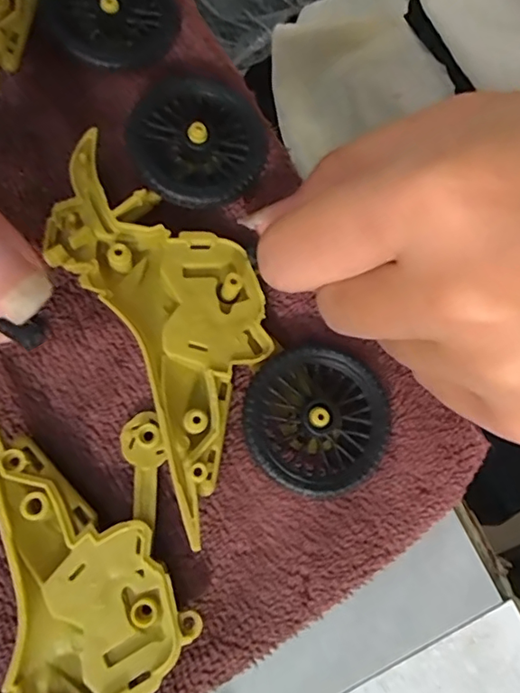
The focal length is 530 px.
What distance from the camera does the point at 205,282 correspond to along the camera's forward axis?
0.472 feet

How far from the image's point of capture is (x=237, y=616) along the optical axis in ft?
0.439

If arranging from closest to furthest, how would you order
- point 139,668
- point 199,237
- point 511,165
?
point 511,165, point 139,668, point 199,237

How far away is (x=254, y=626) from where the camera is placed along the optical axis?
0.133m

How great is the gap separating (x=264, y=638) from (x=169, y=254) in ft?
0.330

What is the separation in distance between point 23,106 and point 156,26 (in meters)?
0.047

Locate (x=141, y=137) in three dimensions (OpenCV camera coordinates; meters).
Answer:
(-0.033, -0.058, 0.147)

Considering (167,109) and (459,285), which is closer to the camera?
(459,285)

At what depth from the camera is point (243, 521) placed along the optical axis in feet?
0.456

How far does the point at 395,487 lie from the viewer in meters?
0.139

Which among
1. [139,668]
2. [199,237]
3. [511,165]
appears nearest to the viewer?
[511,165]

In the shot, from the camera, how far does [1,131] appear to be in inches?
6.25

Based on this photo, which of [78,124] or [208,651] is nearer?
[208,651]

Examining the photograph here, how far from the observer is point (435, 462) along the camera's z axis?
0.464 feet

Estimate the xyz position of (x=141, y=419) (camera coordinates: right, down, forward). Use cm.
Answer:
(-3.1, 1.9, 14.2)

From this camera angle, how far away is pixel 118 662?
0.124 m

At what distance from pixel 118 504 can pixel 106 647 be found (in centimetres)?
3.2

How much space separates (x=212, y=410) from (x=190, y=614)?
49 mm

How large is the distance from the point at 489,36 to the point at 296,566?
0.693 ft

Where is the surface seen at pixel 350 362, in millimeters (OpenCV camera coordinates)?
(24, 4, 141)

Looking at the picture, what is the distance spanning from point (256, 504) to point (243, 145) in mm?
100

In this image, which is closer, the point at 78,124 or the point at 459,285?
the point at 459,285

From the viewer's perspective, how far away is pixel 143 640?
0.126 m
